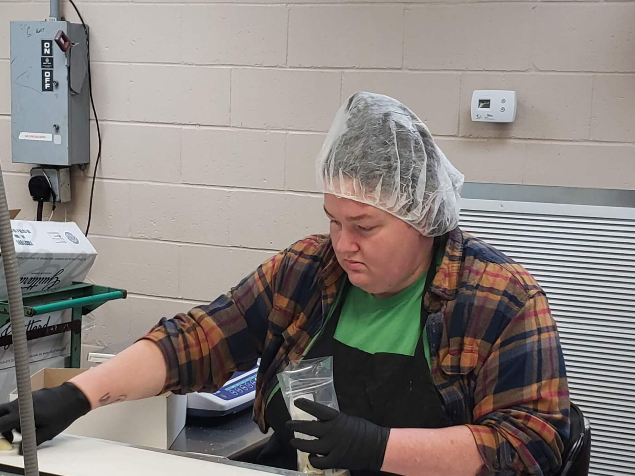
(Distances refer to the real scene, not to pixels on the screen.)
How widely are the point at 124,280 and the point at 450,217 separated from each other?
1663 mm

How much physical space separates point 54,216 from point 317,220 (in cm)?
98

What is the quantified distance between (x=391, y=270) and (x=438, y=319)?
0.42 feet

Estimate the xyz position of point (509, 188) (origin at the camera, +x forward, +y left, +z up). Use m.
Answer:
(2.51, -0.57, 0.15)

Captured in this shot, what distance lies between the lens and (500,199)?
253 cm

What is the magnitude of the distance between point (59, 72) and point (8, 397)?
1115 millimetres

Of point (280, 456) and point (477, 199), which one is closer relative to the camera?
point (280, 456)

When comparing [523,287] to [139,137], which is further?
[139,137]

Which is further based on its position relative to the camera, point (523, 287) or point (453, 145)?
point (453, 145)

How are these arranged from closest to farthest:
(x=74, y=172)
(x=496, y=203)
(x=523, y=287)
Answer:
(x=523, y=287) < (x=496, y=203) < (x=74, y=172)

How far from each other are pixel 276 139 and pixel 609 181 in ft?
3.39

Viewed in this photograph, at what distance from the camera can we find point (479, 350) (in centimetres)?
151

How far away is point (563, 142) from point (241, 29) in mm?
1085

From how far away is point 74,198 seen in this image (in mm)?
2996

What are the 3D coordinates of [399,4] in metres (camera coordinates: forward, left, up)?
(2.58, -0.25, 0.70)

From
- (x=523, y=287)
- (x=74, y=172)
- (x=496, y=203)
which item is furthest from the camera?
(x=74, y=172)

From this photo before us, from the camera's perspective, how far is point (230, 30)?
2.78 metres

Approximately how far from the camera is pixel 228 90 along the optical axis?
2.80 meters

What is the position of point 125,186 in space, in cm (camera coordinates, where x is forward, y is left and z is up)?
(294, 66, 18)

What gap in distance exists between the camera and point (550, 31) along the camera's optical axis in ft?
7.98

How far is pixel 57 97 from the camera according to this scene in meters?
2.85

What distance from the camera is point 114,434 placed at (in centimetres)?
180

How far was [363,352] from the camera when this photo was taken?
5.31 feet
